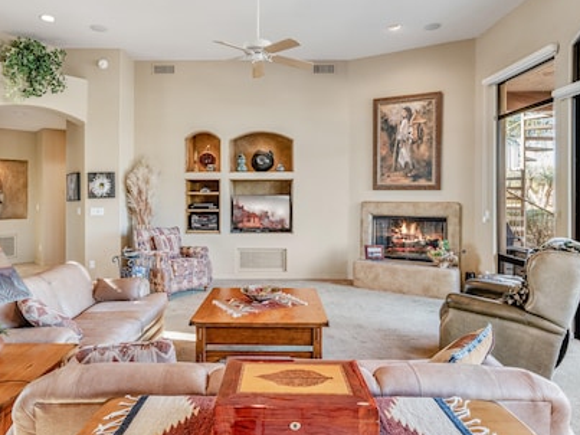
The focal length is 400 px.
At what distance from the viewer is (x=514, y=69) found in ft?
15.7

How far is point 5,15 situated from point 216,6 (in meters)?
2.59

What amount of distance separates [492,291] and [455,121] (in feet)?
10.3

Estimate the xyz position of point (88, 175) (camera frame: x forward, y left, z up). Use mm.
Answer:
(5760, 3007, 641)

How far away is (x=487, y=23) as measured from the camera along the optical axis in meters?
5.16

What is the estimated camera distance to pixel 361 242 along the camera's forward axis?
6.42 m

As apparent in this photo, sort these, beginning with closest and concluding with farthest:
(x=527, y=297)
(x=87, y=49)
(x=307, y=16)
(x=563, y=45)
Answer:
(x=527, y=297) → (x=563, y=45) → (x=307, y=16) → (x=87, y=49)

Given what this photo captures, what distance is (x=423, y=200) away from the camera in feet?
20.1

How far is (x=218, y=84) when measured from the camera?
6388 millimetres

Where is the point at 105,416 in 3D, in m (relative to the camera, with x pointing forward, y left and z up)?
(1.12, 0.52, -0.55)

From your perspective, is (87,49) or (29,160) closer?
(87,49)

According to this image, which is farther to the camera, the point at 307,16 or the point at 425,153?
the point at 425,153

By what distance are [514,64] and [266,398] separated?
200 inches

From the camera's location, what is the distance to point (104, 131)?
5.74 metres

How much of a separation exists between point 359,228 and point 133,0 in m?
4.45

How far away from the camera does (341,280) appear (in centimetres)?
651

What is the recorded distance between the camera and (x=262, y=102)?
21.2 ft

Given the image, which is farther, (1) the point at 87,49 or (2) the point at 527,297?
(1) the point at 87,49

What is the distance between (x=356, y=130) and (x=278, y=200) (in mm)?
1706

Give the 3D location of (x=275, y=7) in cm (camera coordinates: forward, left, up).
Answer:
(456, 18, 245)

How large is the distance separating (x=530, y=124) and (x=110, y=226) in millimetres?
5725

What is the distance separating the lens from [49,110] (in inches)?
211

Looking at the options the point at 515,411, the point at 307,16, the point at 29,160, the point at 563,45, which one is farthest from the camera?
the point at 29,160
